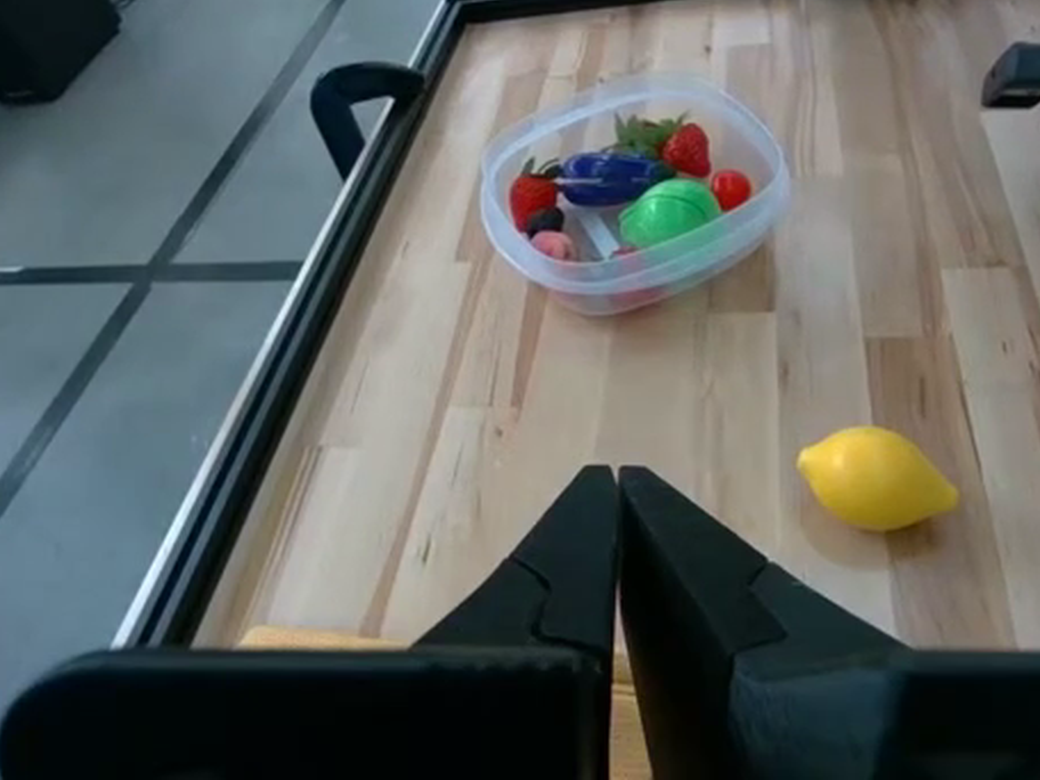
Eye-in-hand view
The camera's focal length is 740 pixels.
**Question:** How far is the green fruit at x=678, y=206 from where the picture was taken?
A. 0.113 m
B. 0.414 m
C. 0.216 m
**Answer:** B. 0.414 m

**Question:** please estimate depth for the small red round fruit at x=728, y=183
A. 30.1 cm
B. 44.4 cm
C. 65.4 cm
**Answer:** B. 44.4 cm

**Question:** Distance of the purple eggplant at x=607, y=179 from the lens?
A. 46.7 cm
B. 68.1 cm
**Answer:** A. 46.7 cm

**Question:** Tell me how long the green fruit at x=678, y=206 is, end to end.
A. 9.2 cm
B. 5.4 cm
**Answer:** B. 5.4 cm

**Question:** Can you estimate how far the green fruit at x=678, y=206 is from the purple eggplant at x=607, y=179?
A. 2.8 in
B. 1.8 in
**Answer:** A. 2.8 in

